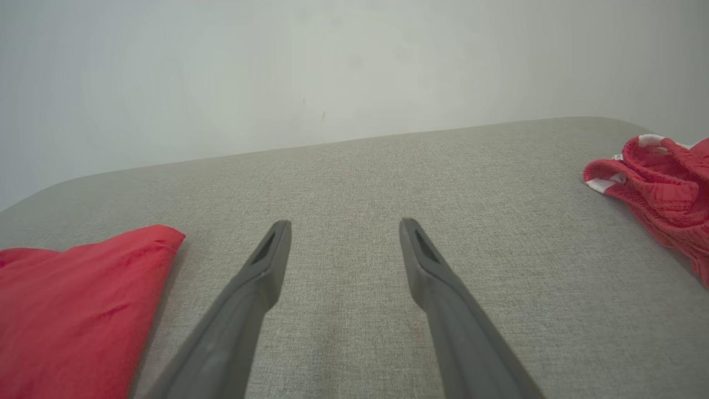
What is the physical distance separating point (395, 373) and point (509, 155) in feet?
0.864

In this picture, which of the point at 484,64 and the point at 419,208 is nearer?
the point at 419,208

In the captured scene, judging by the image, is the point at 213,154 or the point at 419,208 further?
the point at 213,154

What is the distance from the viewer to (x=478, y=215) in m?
0.222

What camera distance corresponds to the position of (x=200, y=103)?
1.856 ft

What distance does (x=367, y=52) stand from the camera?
49.8cm

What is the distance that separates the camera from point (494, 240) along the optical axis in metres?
0.200

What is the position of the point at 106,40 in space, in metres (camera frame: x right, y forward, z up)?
(-0.491, 0.506, 0.354)

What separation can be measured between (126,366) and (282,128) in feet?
1.702

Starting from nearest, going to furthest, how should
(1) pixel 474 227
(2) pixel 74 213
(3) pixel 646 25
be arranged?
(1) pixel 474 227
(2) pixel 74 213
(3) pixel 646 25

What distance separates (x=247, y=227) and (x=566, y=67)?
614mm

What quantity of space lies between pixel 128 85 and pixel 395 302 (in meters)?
0.711

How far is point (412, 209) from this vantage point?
0.786ft

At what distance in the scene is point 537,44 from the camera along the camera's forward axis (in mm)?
470

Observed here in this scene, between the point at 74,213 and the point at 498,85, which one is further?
the point at 498,85

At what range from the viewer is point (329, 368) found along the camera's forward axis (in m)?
0.149

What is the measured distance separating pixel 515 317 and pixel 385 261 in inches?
3.42

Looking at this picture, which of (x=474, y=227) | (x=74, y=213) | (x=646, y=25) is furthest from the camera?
(x=646, y=25)

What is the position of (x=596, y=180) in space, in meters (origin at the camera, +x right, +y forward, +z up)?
(0.211, 0.232, 0.035)

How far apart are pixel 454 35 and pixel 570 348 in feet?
1.712

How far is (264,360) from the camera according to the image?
0.512 ft

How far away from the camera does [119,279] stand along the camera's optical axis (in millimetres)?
185

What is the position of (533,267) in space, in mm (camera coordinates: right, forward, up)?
(117, 178, -31)
